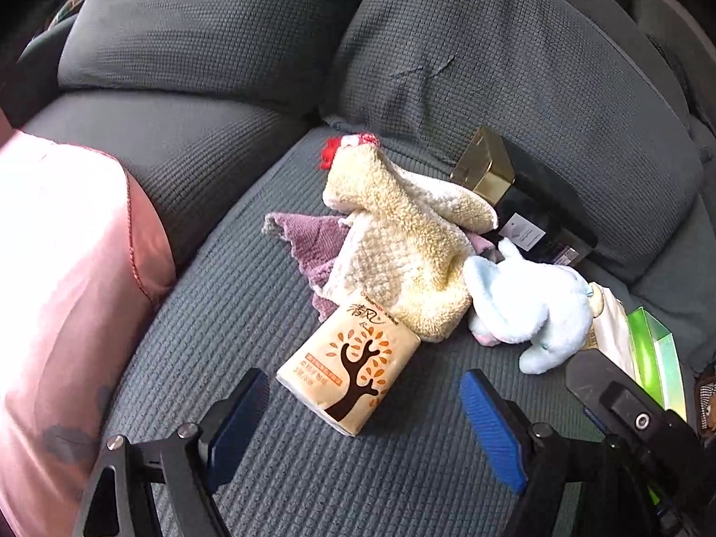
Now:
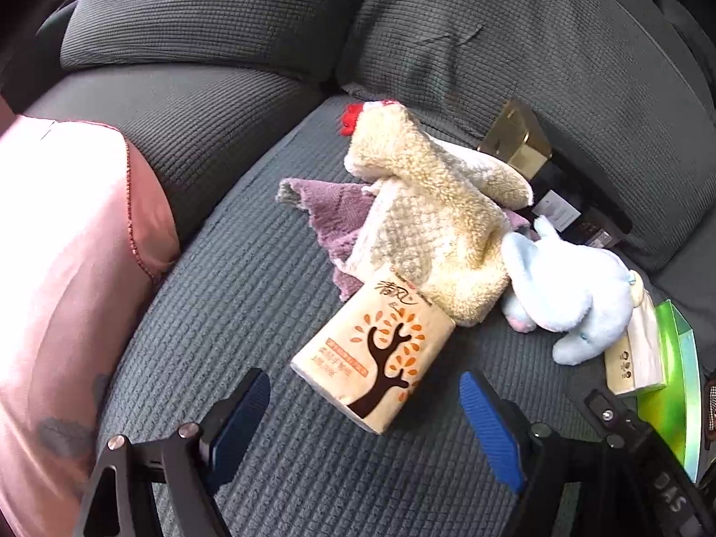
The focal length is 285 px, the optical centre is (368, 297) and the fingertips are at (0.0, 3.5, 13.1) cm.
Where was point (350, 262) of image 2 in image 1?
[327, 287]
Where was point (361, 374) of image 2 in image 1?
[335, 383]
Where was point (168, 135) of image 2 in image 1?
[163, 167]
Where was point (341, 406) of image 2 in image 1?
[320, 412]
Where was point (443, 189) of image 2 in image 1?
[407, 221]
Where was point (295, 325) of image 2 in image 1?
[280, 343]
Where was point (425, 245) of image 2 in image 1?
[395, 271]
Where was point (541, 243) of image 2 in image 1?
[503, 263]
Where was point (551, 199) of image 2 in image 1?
[516, 221]
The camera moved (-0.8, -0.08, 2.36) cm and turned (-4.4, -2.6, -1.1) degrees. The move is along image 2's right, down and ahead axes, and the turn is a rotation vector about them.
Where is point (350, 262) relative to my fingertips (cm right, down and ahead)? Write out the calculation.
Match in image 1: (327, 287)
Lens distortion: small
Corrected for the turn = (327, 287) rotated by (4.4, 2.6, 1.1) degrees = (340, 264)
Parallax in x = 340 - 350 = -10 px
Pixels from centre = 340 - 368 = -28 px
Depth = (focal length × move right - pixels from centre × move ahead) / parallax = (285 × (-0.8) - (-28) × 2.36) / (-10) = (-228 - (-66.08)) / (-10) = -161.92 / (-10) = 16.2 cm
Right of the camera = (x - centre x) × depth / focal length = (350 - 368) × 16.2 / 285 = -1.0 cm
Down from the camera = (y - centre y) × depth / focal length = (262 - 297) × 16.2 / 285 = -2.0 cm
From the fingertips = (right, down, depth) - fingertips = (-1.0, -2.0, 16.2) - (0.0, 3.5, 13.1) = (-1.0, -5.5, 3.1) cm
Would the fingertips close on that exact spot? no
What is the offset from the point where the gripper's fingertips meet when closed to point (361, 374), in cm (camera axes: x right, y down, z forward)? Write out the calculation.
Match in image 1: (335, 383)
Lens distortion: too large to triangulate
Estimated depth ≈ 12.5 cm
Right of the camera = (x - centre x) × depth / focal length = (361 - 368) × 12.5 / 285 = -0.3 cm
Down from the camera = (y - centre y) × depth / focal length = (374 - 297) × 12.5 / 285 = 3.4 cm
From the fingertips = (right, down, depth) - fingertips = (-0.3, 3.4, 12.5) - (0.0, 3.5, 13.1) = (-0.3, -0.1, -0.6) cm
Would the fingertips close on that exact spot? yes
